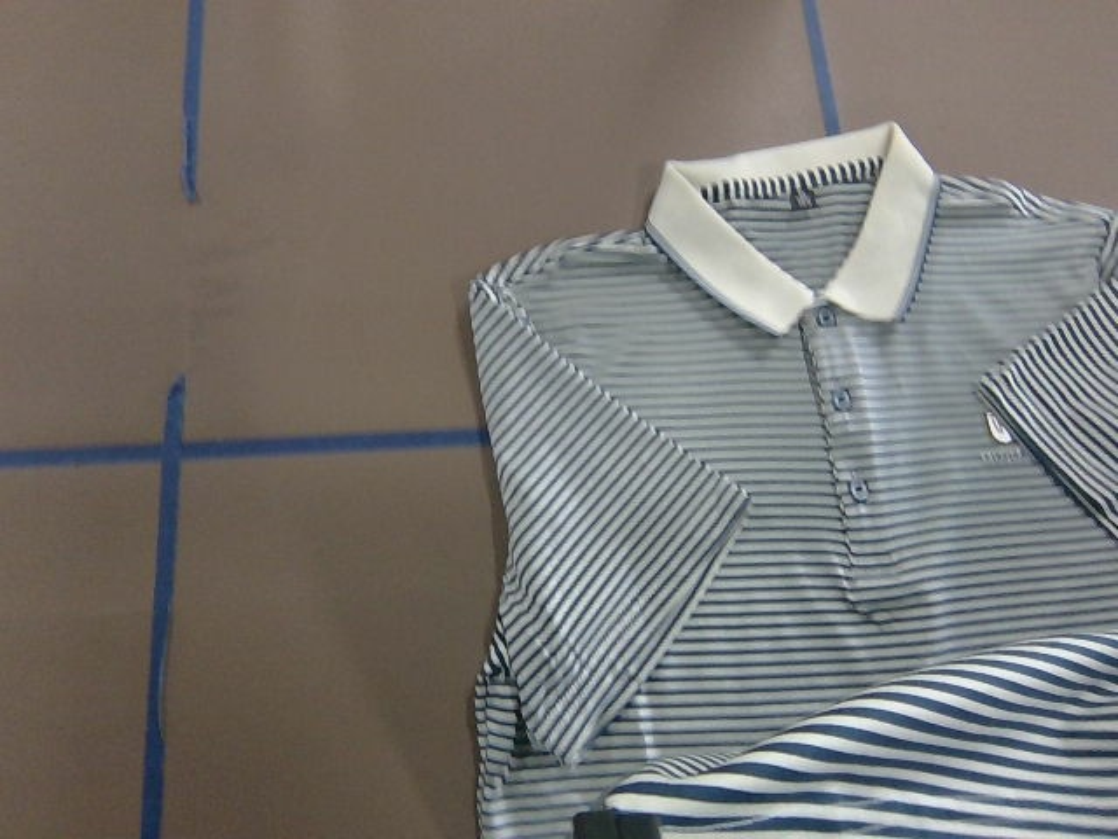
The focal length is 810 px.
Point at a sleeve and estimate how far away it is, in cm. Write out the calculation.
Location: (622, 523)
Opposite edges: (507, 518), (746, 497)
Span in pixels = √((746 − 507)² + (518 − 497)²) = 240 px
Actual span ≈ 13.1 cm
Depth = focal length × actual span / span in pixels = 810 × 13.1 / 240 = 44.2 cm
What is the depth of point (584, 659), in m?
0.409
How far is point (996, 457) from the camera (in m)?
0.459
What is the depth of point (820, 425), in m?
0.459
